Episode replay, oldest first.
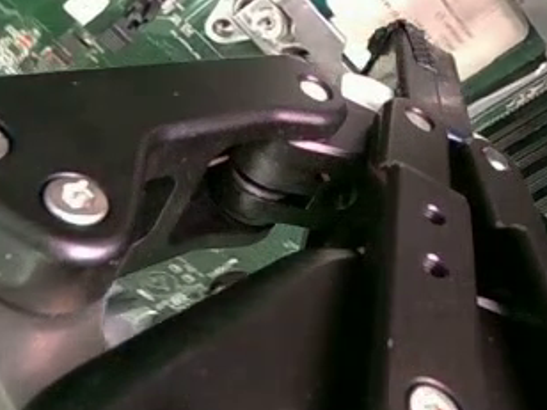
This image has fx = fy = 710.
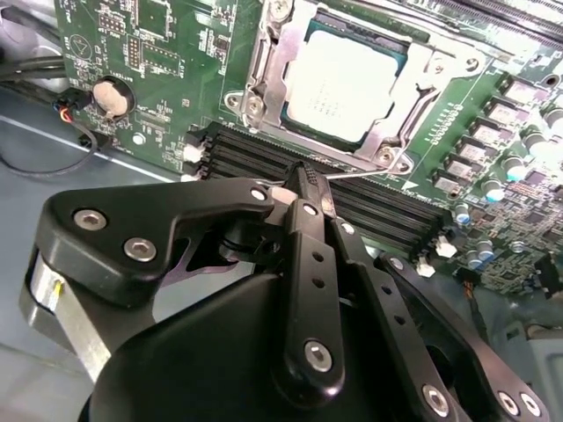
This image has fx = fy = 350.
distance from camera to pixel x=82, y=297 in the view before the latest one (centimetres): 7.8
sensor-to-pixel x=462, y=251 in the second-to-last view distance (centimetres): 9.1
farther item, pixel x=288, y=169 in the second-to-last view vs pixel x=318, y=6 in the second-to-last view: pixel x=318, y=6 in the second-to-last view
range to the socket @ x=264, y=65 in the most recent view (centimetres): 15.9
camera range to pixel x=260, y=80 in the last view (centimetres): 16.4
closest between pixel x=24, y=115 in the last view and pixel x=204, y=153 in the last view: pixel x=204, y=153 in the last view
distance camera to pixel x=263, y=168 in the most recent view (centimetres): 20.1
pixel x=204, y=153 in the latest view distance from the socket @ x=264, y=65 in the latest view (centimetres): 5.8
